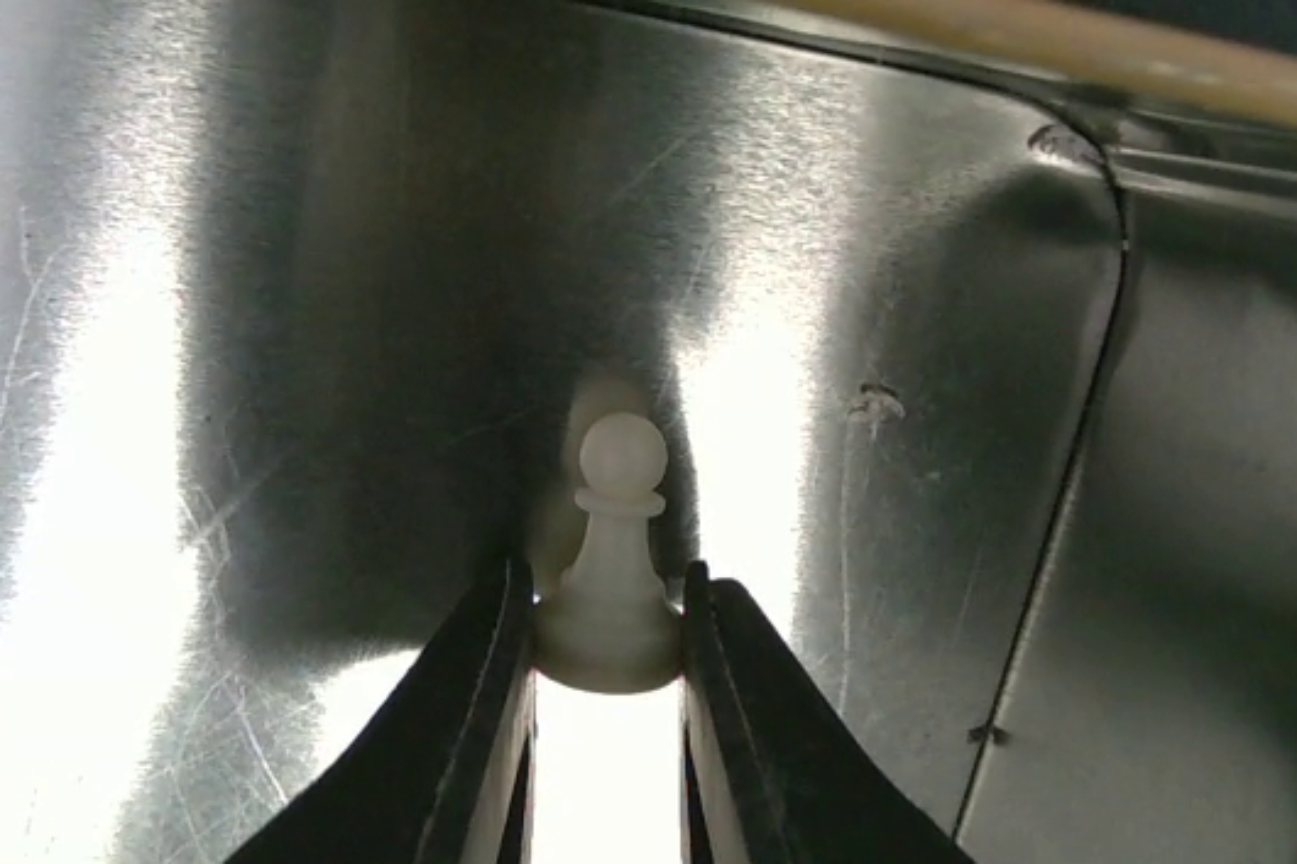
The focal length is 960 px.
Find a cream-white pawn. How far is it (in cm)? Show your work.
Position in the image: (610, 625)
Opposite edges: (608, 417), (608, 691)
Size in pixels = 691 - 417 = 274 px
Real size: about 2.6 cm
Distance from the camera = focal length * real size / size in pixels = 960 * 2.6 / 274 = 9.1 cm
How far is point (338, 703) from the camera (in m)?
0.099
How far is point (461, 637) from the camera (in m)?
0.075
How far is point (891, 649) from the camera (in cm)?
10.8
